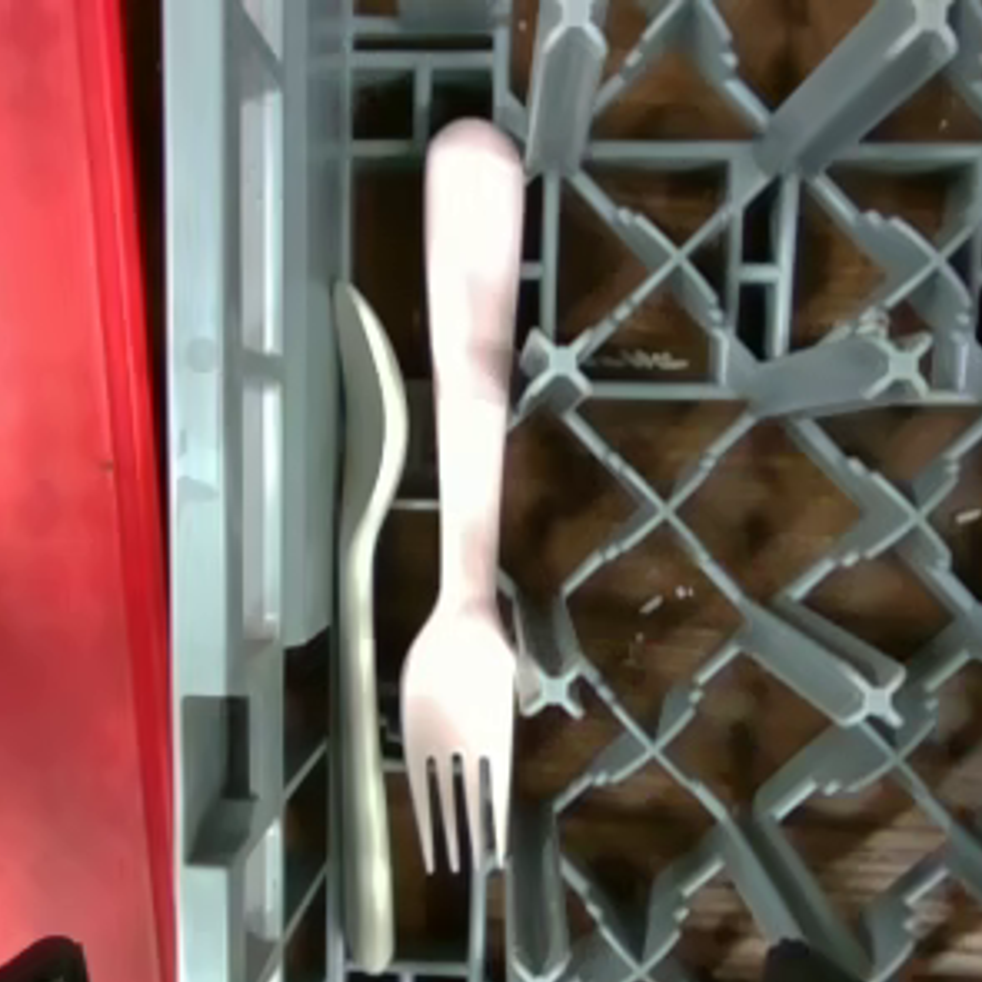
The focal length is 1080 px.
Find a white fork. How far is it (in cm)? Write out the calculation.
Position in the image: (467, 634)
Edge pixels: (456, 860), (467, 121)
Size in the image = sqrt((467 - 456)^2 + (860 - 121)^2) = 739 px
True size ≈ 15.6 cm
Distance from the camera = focal length * true size / size in the image = 1080 * 15.6 / 739 = 22.8 cm
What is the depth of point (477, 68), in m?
0.232
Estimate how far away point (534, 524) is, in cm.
26.3
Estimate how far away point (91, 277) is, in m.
0.264
